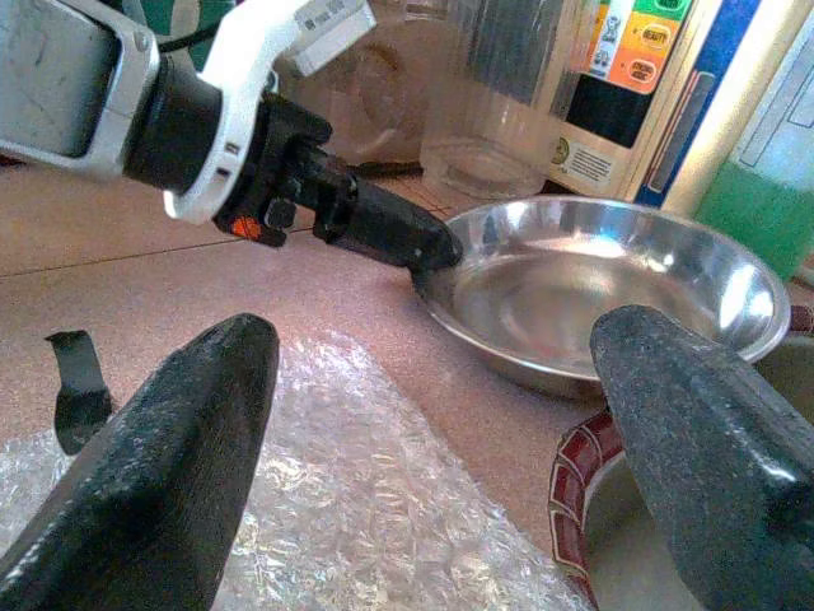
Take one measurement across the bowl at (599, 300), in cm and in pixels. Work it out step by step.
Actual size ≈ 15.4 cm
Endpoints: (419, 285), (789, 316)
Apparent size = sqrt((789 - 419)^2 + (316 - 285)^2) = 371 px
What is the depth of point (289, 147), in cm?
19.9
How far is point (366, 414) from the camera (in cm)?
17.4
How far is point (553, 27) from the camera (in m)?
0.305
